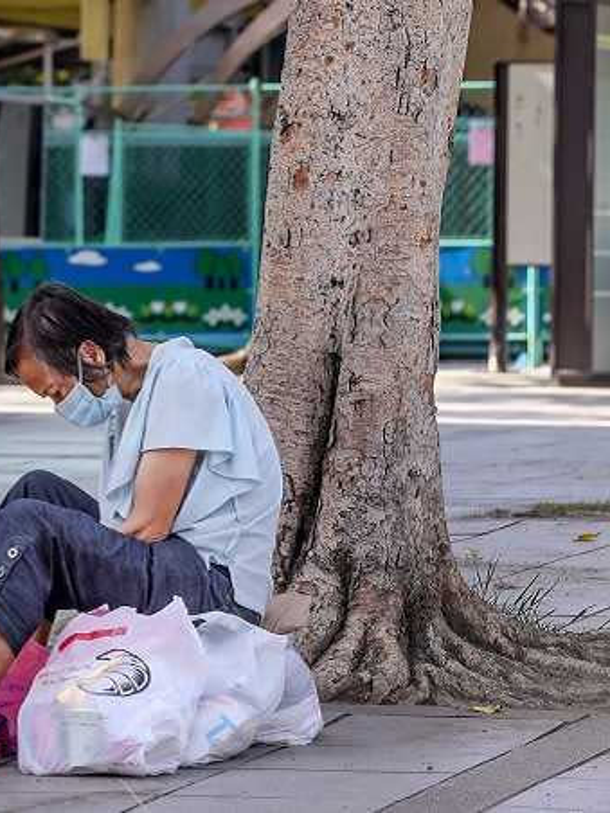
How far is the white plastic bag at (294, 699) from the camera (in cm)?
1114.5
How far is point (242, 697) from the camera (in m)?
10.789
